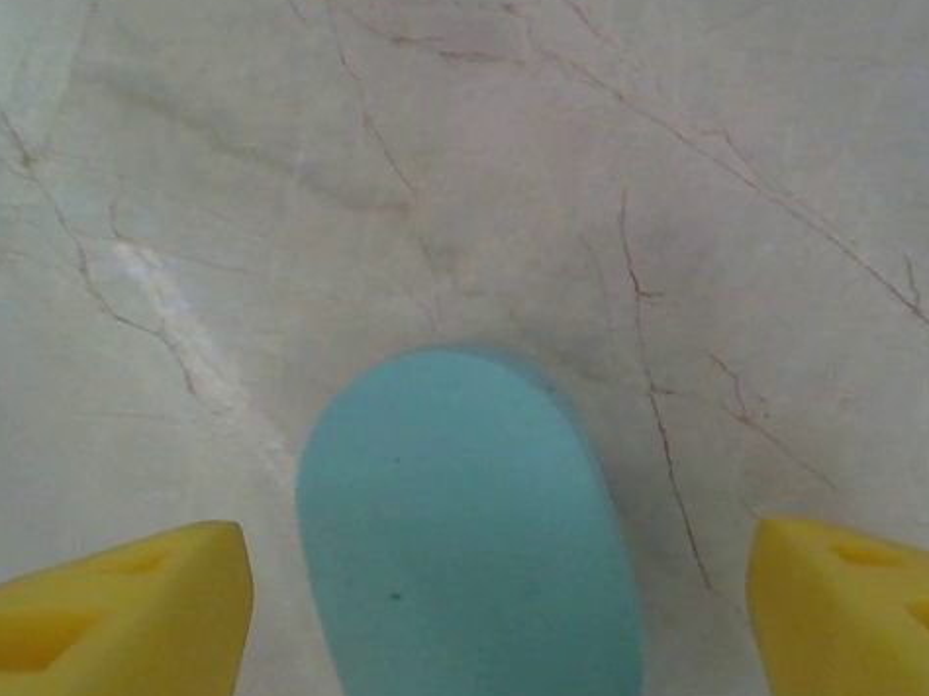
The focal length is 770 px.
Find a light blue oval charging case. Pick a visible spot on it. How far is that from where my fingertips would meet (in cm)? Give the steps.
Where the fingertips would meet: at (497, 561), depth ≈ 9.3 cm
Light blue oval charging case: at (469, 571), depth ≈ 9.3 cm
Ahead = object depth - fingertip depth = 9.3 - 9.3 = 0.0 cm
Right of the fingertips ≈ -0.3 cm
Down from the fingertips ≈ 0.1 cm
Distance = √(ahead² + right² + down²) = √(0.0² + (-0.3)² + 0.1²) = 0.3 cm
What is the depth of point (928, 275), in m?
0.111
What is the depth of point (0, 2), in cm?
13.8
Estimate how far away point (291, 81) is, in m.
0.128
